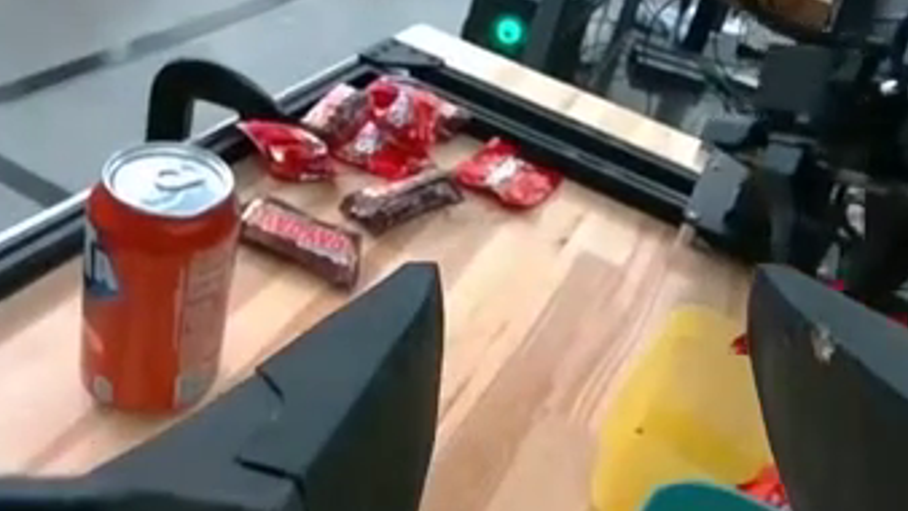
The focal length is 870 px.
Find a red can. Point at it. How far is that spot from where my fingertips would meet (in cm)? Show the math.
Where the fingertips would meet: pixel (607, 310), depth ≈ 11.0 cm
Red can: pixel (165, 272), depth ≈ 37.3 cm
Forward = object depth - fingertip depth = 37.3 - 11.0 = 26.3 cm
Right of the fingertips ≈ -16.6 cm
Down from the fingertips ≈ 3.0 cm
Total distance = √(forward² + right² + down²) = √(26.3² + (-16.6)² + 3.0²) = 31.2 cm
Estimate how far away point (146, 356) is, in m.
0.397
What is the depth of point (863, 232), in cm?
41.2
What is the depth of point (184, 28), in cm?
277.2
